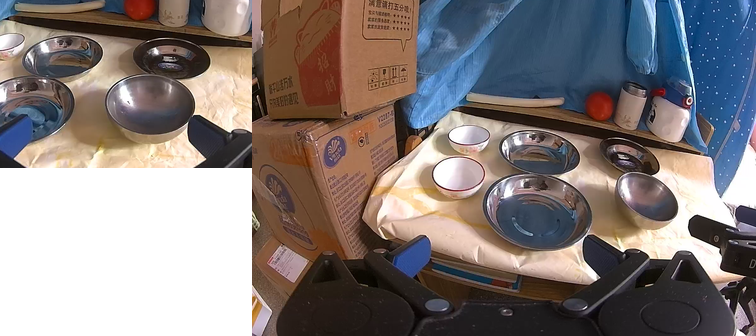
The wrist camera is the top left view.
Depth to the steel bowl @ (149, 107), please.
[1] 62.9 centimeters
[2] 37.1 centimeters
2
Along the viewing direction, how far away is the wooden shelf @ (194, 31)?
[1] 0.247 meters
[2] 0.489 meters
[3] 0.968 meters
2
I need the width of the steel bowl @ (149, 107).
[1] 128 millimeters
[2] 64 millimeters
1
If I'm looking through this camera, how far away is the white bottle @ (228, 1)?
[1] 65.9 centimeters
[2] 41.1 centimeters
2
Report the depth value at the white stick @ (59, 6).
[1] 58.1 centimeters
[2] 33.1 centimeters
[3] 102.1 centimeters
1
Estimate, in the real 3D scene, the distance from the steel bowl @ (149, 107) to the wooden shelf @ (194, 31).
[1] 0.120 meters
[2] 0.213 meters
2
